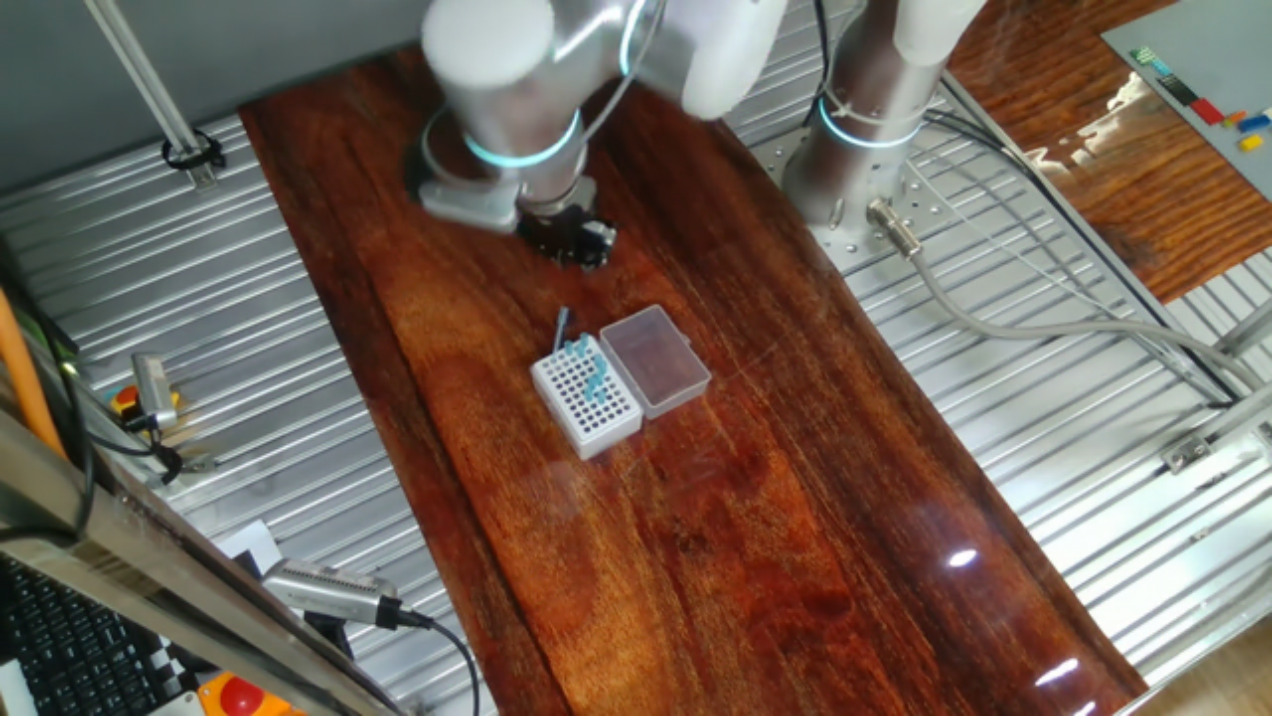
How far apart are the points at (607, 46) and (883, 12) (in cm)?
37.8
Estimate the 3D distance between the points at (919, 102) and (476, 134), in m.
0.546
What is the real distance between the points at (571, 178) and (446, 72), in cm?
18.8
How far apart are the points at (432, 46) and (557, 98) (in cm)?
11.2
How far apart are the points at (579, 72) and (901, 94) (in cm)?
46.0
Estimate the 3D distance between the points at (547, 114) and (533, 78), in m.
0.049
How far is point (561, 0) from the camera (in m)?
0.658
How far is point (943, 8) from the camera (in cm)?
89.4
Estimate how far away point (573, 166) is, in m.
0.806
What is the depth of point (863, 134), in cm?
106.9
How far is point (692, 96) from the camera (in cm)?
68.9
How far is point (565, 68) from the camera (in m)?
0.685
